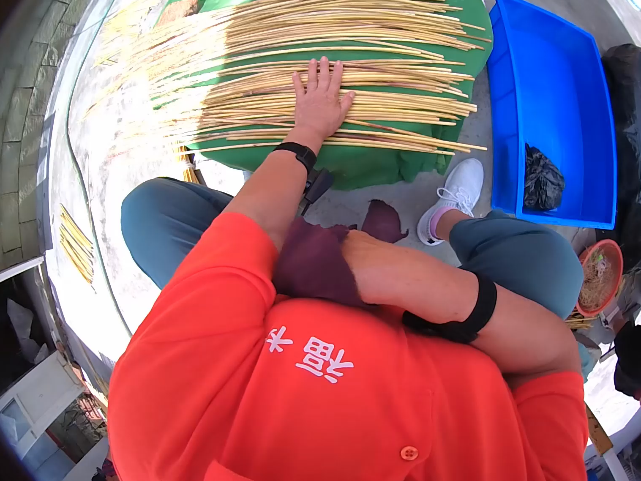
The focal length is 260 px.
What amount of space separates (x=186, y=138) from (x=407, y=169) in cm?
54.5

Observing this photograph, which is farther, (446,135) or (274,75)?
(446,135)

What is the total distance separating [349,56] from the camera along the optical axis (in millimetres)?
400

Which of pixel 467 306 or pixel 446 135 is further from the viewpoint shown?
pixel 446 135

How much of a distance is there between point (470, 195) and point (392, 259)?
505mm

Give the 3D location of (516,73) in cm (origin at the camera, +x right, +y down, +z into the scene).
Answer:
(44.5, -39.6, 38.0)

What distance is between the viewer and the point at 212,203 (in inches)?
14.99

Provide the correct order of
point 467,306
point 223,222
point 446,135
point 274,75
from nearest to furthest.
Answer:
point 467,306 < point 223,222 < point 274,75 < point 446,135

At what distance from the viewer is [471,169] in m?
0.57

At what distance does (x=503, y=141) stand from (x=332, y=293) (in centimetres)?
62.8

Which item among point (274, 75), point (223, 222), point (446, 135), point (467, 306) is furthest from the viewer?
point (446, 135)

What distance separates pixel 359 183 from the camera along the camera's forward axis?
65.0cm

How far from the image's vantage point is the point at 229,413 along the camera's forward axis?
121 mm

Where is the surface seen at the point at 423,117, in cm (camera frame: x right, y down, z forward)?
(18.5, -22.7, 41.2)

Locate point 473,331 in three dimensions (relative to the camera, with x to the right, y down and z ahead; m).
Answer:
(0.134, 0.083, 0.193)

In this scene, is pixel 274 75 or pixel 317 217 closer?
pixel 274 75

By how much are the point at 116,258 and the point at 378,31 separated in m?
1.30

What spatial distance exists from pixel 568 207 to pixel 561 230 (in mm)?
113

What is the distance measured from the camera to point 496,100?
512mm

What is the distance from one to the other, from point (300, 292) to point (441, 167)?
558 millimetres

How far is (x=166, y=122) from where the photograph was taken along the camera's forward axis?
1.606 ft

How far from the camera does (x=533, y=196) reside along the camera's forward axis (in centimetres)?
50.1

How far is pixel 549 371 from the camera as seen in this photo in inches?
6.31
